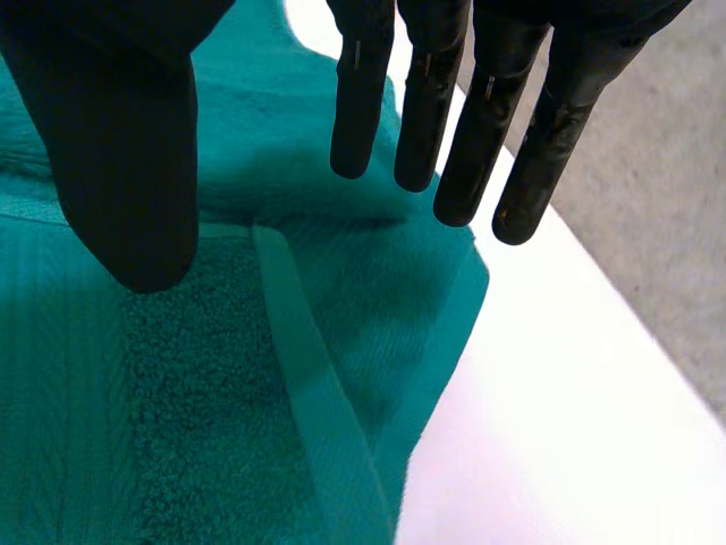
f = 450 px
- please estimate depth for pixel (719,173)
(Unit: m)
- approx. 0.420 metres
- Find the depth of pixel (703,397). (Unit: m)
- approx. 0.481 metres
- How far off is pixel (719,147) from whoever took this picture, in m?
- approx. 0.415 metres
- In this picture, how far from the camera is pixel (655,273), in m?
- approx. 0.475 metres
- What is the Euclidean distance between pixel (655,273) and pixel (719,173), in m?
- approx. 0.113 metres
